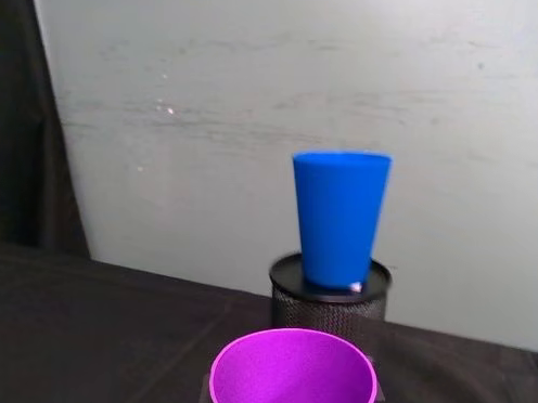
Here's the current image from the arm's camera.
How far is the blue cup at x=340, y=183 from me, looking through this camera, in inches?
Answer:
9.7 inches from the camera.
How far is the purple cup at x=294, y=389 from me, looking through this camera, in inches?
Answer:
6.3 inches from the camera.
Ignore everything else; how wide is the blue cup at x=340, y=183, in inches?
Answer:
About 1.9 inches, judging by the image.
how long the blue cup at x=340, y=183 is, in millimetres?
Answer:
That's around 96 millimetres.
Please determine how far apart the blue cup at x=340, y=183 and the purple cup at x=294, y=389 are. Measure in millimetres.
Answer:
130 millimetres or so.
